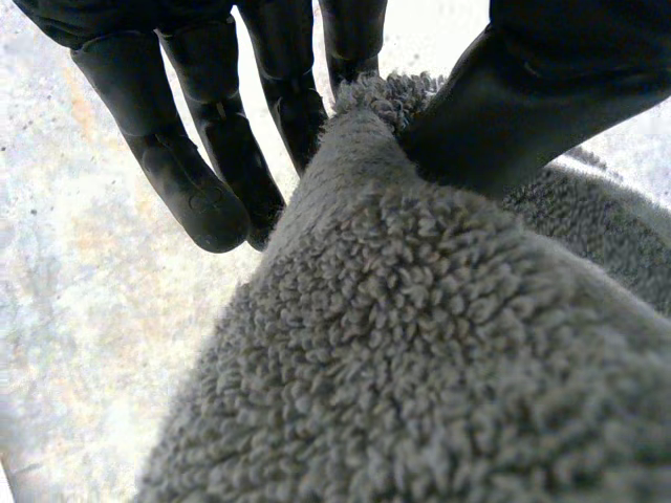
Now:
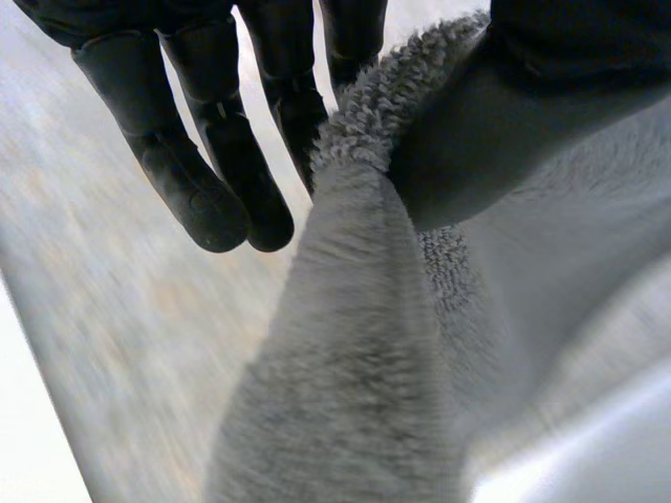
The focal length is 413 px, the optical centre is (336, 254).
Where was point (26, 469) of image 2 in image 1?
out of view
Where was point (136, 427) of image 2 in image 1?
[39, 353]
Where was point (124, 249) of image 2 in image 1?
[48, 186]
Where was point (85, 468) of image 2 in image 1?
out of view
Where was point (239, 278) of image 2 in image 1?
[160, 233]
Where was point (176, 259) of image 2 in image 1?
[101, 205]
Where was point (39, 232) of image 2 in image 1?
out of view
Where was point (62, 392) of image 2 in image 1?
out of view
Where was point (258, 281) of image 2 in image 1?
[177, 239]
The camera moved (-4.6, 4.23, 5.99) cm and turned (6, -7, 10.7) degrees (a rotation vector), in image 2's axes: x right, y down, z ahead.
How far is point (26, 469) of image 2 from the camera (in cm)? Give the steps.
In image 1: out of view, so can't triangulate
Estimated depth ≈ 48.3 cm
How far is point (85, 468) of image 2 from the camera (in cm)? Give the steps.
In image 1: out of view, so can't triangulate
Estimated depth ≈ 50.1 cm
